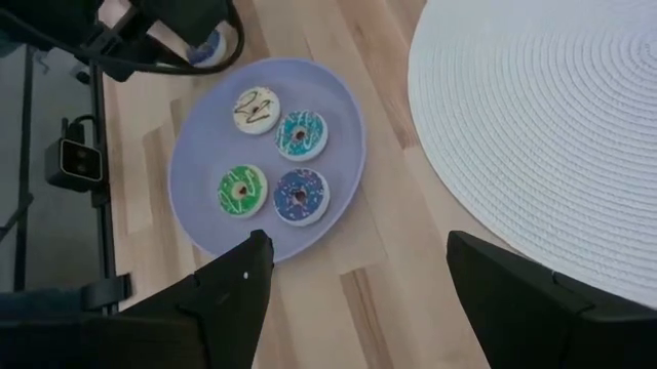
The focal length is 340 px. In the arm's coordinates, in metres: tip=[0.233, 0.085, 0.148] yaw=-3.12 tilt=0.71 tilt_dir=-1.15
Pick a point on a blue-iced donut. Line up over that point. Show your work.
Blue-iced donut: at (302, 195)
Where the gripper would land: (410, 267)
Error right in the picture ≈ -0.084 m
Error up in the picture ≈ 0.059 m
Picture right, in the arm's axes = (cos(yaw), sin(yaw)) = (cos(-3.12), sin(-3.12)) = (-1.000, -0.022)
Picture up, in the arm's axes = (-sin(yaw), cos(yaw)) = (0.022, -1.000)
Move = error right × picture right + error up × picture up = -0.084 × (-1.000, -0.022) + 0.059 × (0.022, -1.000) = (0.085, -0.057) m
Target = tip + move = (0.233, 0.085) + (0.085, -0.057) = (0.318, 0.028) m
Length of the move = √(0.085² + (-0.057)²) = 0.102 m
Already lined up (within 0.02 m)? 0.102 ≥ 0.02, so no
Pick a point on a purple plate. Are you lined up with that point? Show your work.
Purple plate: at (216, 148)
Where the gripper would land: (410, 267)
Error right in the picture ≈ -0.182 m
Error up in the picture ≈ 0.118 m
Picture right, in the arm's axes = (cos(yaw), sin(yaw)) = (cos(-3.12), sin(-3.12)) = (-1.000, -0.022)
Picture up, in the arm's axes = (-sin(yaw), cos(yaw)) = (0.022, -1.000)
Move = error right × picture right + error up × picture up = -0.182 × (-1.000, -0.022) + 0.118 × (0.022, -1.000) = (0.185, -0.114) m
Target = tip + move = (0.233, 0.085) + (0.185, -0.114) = (0.418, -0.029) m
Length of the move = √(0.185² + (-0.114)²) = 0.217 m
Lined up (within 0.02 m)? 0.217 ≥ 0.02, so no
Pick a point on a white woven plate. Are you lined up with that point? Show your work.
White woven plate: at (532, 73)
Where the gripper would land: (410, 267)
Error right in the picture ≈ 0.105 m
Error up in the picture ≈ 0.150 m
Picture right, in the arm's axes = (cos(yaw), sin(yaw)) = (cos(-3.12), sin(-3.12)) = (-1.000, -0.022)
Picture up, in the arm's axes = (-sin(yaw), cos(yaw)) = (0.022, -1.000)
Move = error right × picture right + error up × picture up = 0.105 × (-1.000, -0.022) + 0.150 × (0.022, -1.000) = (-0.102, -0.152) m
Target = tip + move = (0.233, 0.085) + (-0.102, -0.152) = (0.131, -0.067) m
Length of the move = √((-0.102)² + (-0.152)²) = 0.183 m
Lined up (within 0.02 m)? 0.183 ≥ 0.02, so no
